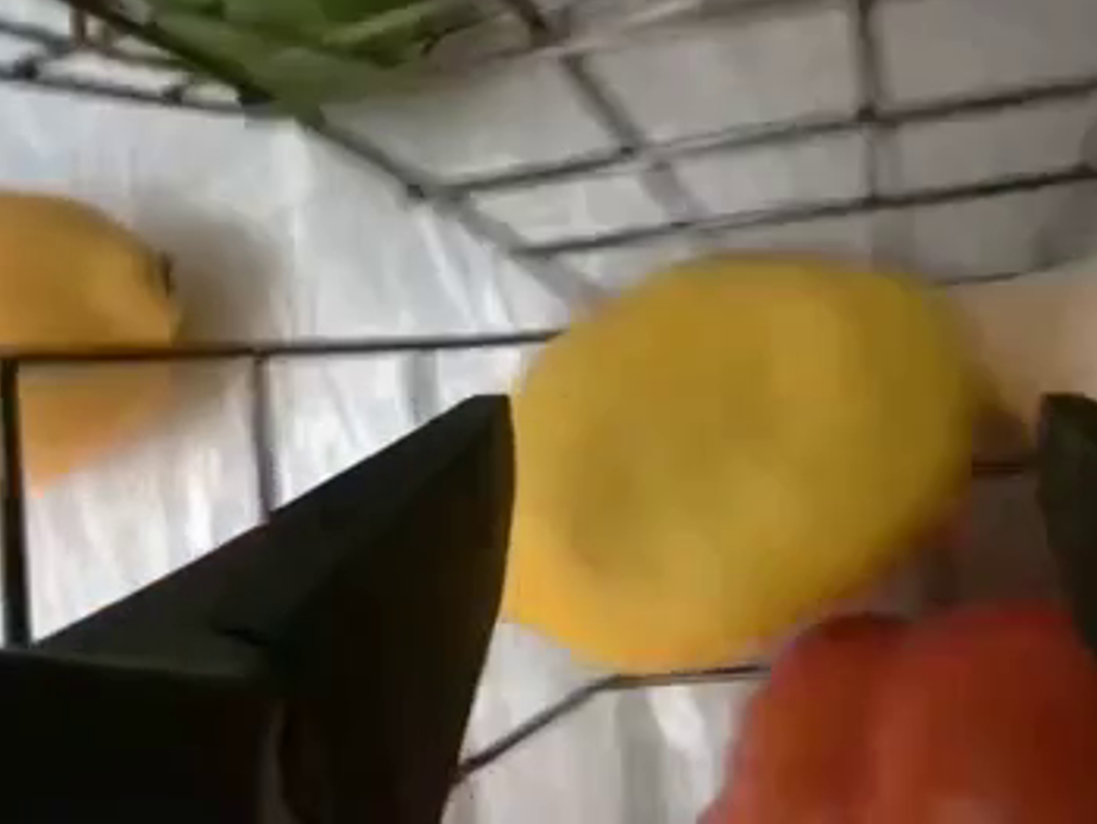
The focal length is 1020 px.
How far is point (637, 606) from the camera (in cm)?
12.9
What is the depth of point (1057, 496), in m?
0.101
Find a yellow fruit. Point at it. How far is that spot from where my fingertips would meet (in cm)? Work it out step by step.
Where the fingertips would meet: at (775, 448), depth ≈ 11.0 cm
Yellow fruit: at (744, 415), depth ≈ 13.2 cm
Forward = object depth - fingertip depth = 13.2 - 11.0 = 2.2 cm
Right of the fingertips ≈ -0.2 cm
Down from the fingertips ≈ 0.0 cm
Total distance = √(forward² + right² + down²) = √(2.2² + (-0.2)² + 0.0²) = 2.2 cm
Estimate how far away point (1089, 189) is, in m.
0.160
